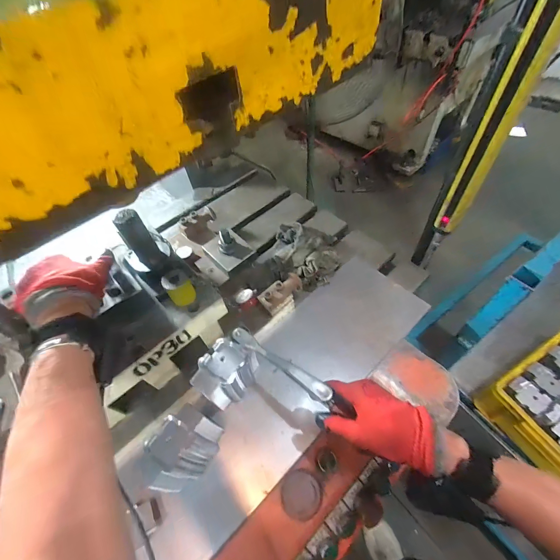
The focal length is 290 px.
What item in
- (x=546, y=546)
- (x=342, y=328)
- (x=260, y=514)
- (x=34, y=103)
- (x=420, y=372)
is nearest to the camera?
(x=34, y=103)

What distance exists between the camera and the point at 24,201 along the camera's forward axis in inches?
5.39

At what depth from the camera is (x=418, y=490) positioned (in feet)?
1.041

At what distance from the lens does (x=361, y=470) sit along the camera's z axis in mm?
459

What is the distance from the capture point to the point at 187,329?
1.569ft

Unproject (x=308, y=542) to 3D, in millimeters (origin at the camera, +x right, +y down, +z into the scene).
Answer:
(40, 374, 417)

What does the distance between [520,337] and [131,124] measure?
3.505 feet

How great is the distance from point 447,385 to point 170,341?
451 mm

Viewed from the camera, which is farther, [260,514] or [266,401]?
[266,401]

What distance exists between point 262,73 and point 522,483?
412 millimetres

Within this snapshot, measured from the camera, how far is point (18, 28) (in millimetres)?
106

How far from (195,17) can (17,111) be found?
91mm

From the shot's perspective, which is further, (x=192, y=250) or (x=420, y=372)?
(x=192, y=250)

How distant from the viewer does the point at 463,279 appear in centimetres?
108.6

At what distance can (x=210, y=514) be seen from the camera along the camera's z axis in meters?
0.434

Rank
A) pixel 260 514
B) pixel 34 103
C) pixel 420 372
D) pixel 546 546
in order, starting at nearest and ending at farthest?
pixel 34 103
pixel 546 546
pixel 260 514
pixel 420 372

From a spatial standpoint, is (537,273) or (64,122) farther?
(537,273)

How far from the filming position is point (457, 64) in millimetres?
1485

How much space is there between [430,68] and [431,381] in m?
1.810

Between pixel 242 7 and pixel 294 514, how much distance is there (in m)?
0.542

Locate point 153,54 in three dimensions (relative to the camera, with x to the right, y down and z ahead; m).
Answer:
(-0.060, -0.107, 0.139)

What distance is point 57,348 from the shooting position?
0.899 ft

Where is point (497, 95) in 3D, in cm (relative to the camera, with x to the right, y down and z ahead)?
(28.7, -24.4, 38.6)
